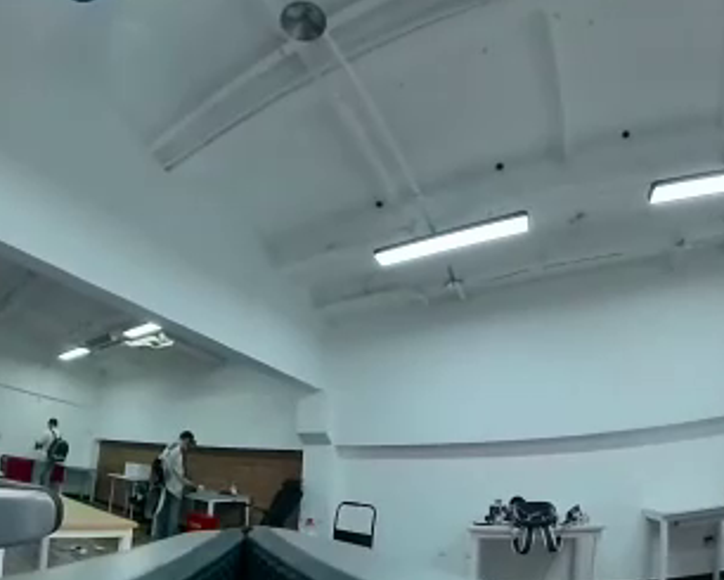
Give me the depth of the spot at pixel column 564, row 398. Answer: 119.9 inches.
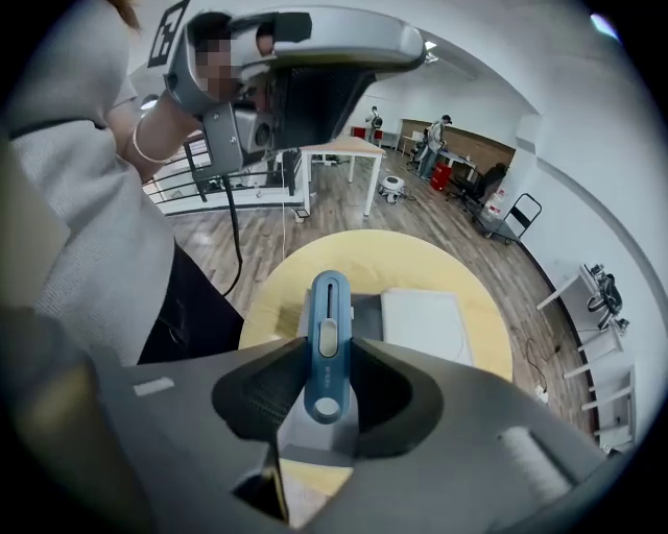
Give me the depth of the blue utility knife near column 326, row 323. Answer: 4.1 inches.
